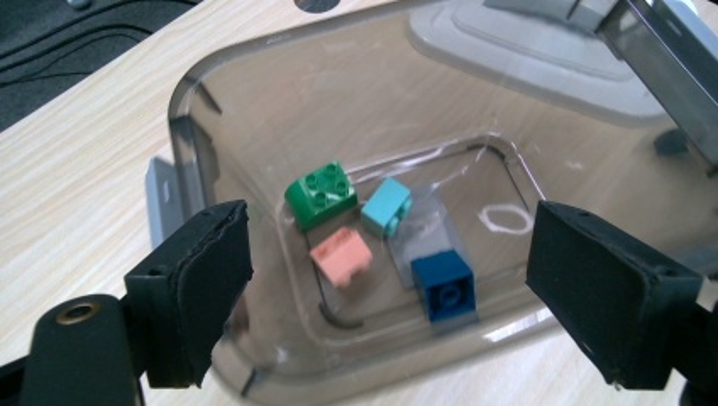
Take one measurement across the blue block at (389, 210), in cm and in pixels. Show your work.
Actual size ≈ 2.8 cm
Endpoints: (370, 197), (402, 219)
Apparent size = sqrt((402 - 370)^2 + (219 - 197)^2) = 39 px
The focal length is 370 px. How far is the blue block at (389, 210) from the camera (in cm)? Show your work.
Depth = focal length * actual size / apparent size = 370 * 2.8 / 39 = 26.6 cm
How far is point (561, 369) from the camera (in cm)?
23.6
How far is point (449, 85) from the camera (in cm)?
32.7
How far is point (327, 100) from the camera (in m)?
0.230
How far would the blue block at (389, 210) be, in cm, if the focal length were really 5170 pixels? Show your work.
Depth = focal length * actual size / apparent size = 5170 * 2.8 / 39 = 371.2 cm
